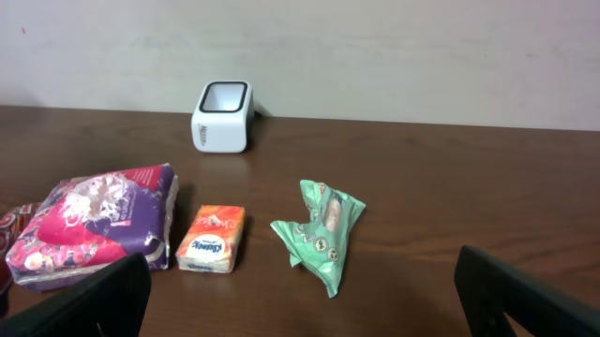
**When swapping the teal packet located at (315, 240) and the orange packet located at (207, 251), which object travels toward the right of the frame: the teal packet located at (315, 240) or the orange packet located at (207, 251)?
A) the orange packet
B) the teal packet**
A)

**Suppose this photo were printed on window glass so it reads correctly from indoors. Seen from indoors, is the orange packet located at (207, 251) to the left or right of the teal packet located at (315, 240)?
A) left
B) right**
A)

